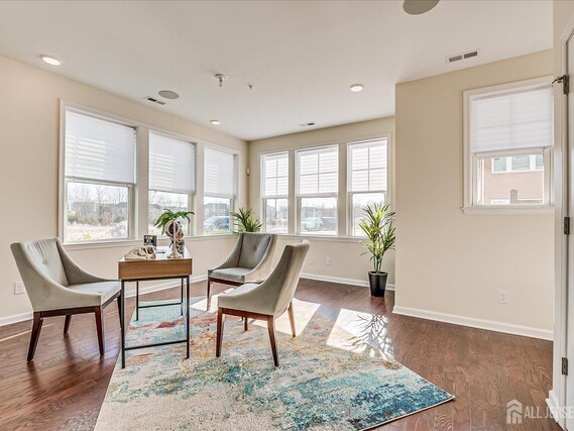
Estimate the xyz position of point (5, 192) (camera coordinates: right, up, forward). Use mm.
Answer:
(-2830, 233, 2965)

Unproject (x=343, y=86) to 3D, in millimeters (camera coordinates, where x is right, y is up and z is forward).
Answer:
(681, 1548, 3480)

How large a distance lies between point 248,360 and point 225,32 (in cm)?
267

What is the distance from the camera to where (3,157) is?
295cm

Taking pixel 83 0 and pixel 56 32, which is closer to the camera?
pixel 83 0

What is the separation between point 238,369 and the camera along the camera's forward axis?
208cm

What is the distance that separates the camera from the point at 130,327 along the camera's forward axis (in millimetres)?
2887

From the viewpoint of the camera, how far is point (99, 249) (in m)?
3.73

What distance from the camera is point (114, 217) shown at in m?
3.95

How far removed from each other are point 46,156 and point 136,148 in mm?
1073

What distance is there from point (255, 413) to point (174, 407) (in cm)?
48

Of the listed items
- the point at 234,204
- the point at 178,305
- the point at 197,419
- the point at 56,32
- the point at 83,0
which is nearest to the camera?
the point at 197,419

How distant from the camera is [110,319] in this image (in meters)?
3.08

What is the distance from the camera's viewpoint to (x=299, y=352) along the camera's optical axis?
7.69ft

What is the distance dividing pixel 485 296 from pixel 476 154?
1440 millimetres

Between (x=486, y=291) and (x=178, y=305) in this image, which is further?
(x=178, y=305)

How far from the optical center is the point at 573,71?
1476mm

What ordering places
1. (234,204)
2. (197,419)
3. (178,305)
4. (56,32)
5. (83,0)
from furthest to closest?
(234,204), (178,305), (56,32), (83,0), (197,419)

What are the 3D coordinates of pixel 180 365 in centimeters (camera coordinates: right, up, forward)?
(-78, -110, 215)

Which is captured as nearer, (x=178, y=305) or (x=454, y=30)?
(x=454, y=30)

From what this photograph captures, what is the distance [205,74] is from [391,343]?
3303 millimetres

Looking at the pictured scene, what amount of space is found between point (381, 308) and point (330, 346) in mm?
1328

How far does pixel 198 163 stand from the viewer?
16.5 feet
